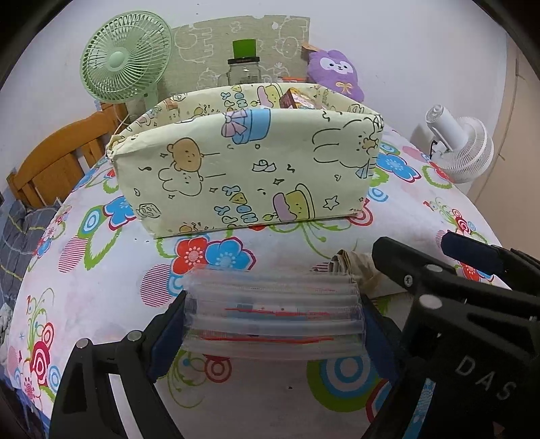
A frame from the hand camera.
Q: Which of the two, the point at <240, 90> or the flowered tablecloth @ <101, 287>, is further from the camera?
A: The point at <240, 90> is farther.
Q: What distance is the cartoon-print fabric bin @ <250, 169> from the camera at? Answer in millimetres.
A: The camera is 130mm from the cartoon-print fabric bin @ <250, 169>.
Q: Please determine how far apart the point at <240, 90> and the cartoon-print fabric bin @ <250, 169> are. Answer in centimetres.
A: About 15.2cm, straight-line.
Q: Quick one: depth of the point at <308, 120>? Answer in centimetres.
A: 10.8cm.
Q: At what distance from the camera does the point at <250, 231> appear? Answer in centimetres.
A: Maybe 17.5cm.
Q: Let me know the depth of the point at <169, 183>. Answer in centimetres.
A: I'd say 12.5cm.
